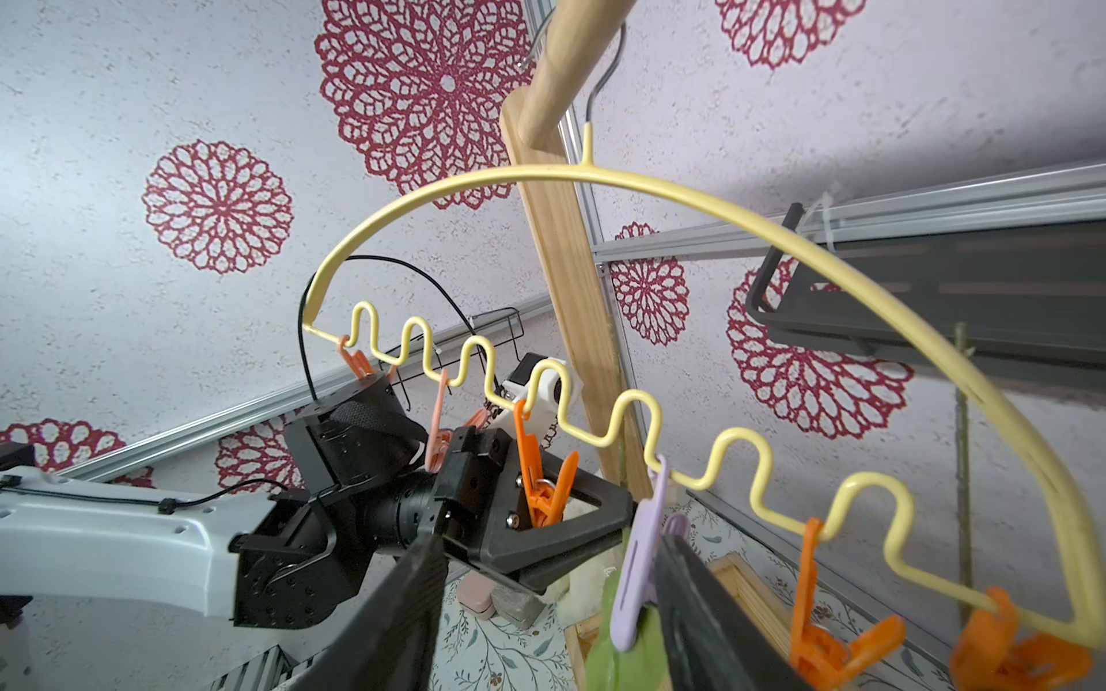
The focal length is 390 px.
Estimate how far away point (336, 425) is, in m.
0.237
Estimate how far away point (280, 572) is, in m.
0.243
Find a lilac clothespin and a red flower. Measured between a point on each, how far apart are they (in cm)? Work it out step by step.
Lilac clothespin: pixel (643, 548), depth: about 14.9 cm
Red flower: pixel (216, 200), depth: about 54.5 cm
Gap in the image plane: about 56.7 cm
Depth gap = 54.5 - 14.9 = 39.6 cm
Distance = sqrt(gap in the image plane^2 + depth gap^2) = sqrt(56.7^2 + 39.6^2) = 69.2 cm
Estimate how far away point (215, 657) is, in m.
0.610
